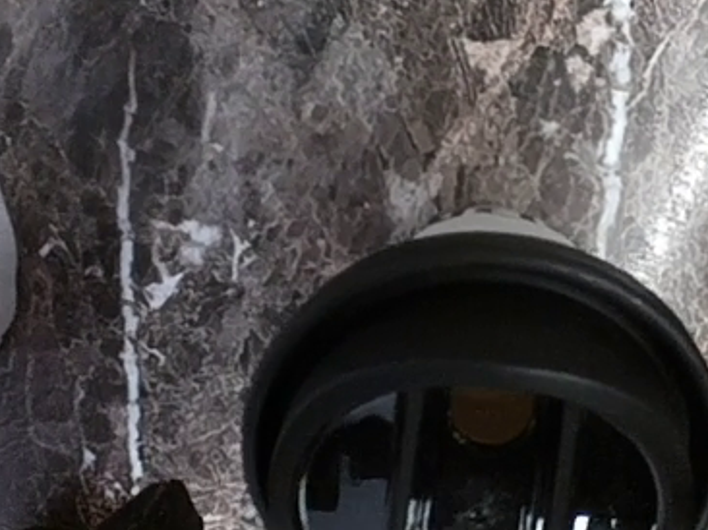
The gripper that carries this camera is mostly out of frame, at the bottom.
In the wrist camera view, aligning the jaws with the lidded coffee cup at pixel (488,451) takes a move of three millimetres to the right and six millimetres up.
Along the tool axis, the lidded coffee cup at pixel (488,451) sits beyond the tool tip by ten millimetres.
